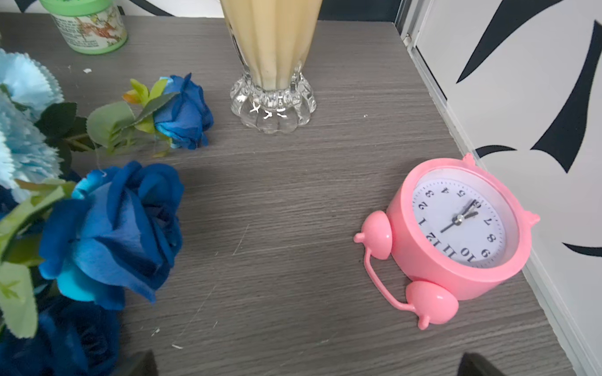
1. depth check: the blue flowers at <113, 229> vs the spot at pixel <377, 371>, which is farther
The spot at pixel <377, 371>.
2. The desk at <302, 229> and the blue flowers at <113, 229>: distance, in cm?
About 13.7 cm.
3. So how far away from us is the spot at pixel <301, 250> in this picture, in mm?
About 241 mm.
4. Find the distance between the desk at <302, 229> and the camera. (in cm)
About 25.2 cm.
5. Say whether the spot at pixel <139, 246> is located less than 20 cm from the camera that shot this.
Yes.
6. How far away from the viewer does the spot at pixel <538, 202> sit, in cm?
About 29.3 cm.
